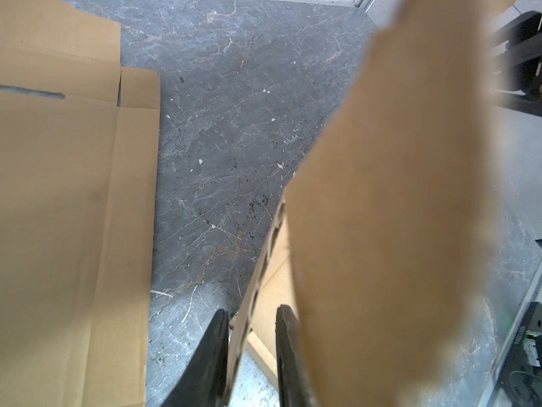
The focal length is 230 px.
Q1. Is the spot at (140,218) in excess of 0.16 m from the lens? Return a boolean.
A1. true

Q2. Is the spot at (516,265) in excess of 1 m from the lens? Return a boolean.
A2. false

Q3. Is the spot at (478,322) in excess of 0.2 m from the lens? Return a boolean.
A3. true

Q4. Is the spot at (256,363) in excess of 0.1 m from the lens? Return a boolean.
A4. true

